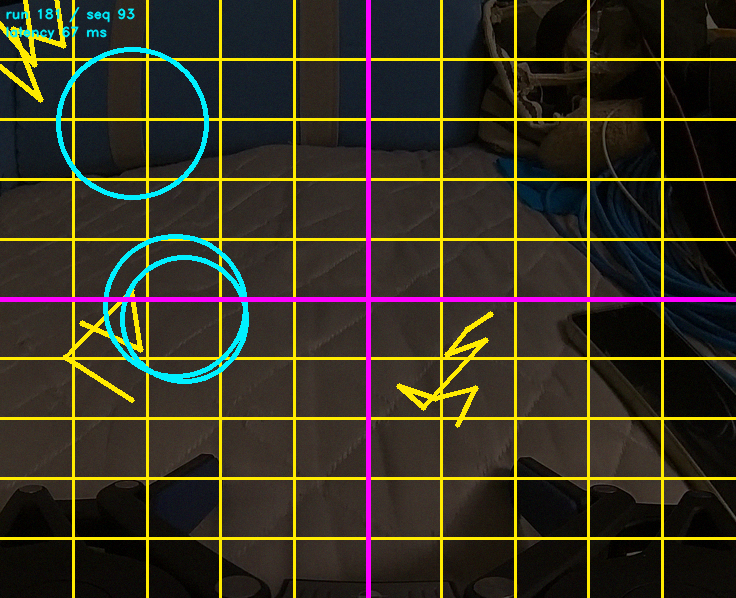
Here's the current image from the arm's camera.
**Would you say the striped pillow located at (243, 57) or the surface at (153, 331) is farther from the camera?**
The striped pillow located at (243, 57)

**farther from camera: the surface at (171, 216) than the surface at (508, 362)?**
Yes

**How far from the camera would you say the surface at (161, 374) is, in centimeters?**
17.0 centimeters

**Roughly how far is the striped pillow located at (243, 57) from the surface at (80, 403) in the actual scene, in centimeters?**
39.2 centimeters

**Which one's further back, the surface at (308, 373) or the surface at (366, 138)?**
The surface at (366, 138)

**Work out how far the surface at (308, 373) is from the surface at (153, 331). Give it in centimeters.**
8.7 centimeters

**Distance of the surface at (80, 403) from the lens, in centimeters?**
15.5 centimeters

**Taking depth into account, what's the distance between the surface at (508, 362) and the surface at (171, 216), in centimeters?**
27.4 centimeters

